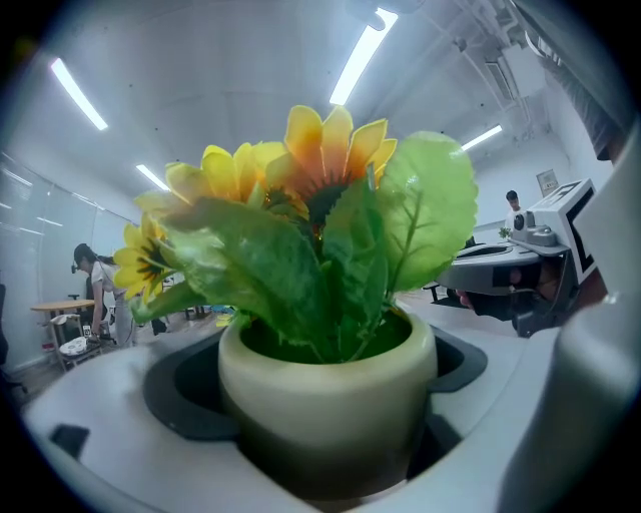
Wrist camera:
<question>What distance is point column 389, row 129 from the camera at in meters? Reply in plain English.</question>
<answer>2.36 m.</answer>
